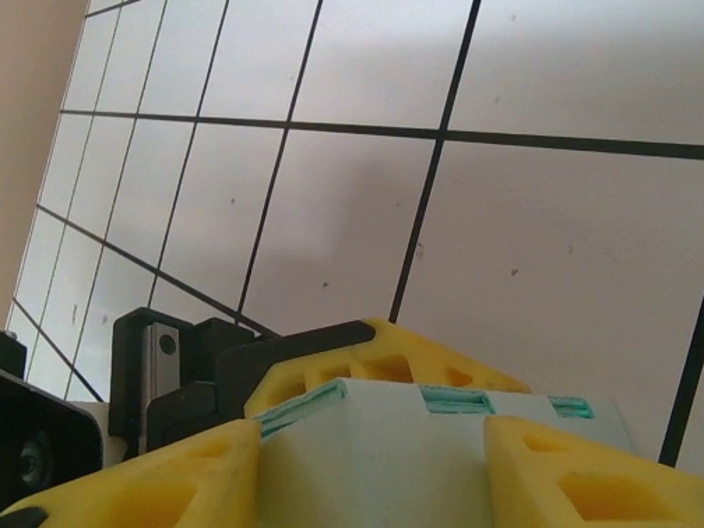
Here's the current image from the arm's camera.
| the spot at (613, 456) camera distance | 0.075 m |
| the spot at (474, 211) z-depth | 0.190 m |
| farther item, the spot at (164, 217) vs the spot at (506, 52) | The spot at (164, 217) |
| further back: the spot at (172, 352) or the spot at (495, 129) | The spot at (495, 129) |
